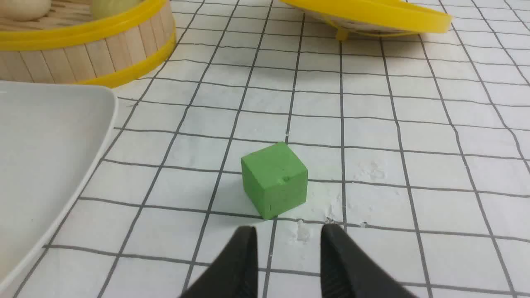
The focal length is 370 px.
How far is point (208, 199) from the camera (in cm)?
27.5
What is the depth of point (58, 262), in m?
0.24
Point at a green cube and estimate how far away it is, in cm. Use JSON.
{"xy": [275, 179], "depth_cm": 24.2}
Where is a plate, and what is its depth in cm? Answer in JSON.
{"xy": [42, 145], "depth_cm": 30.6}
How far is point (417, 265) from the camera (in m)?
0.24
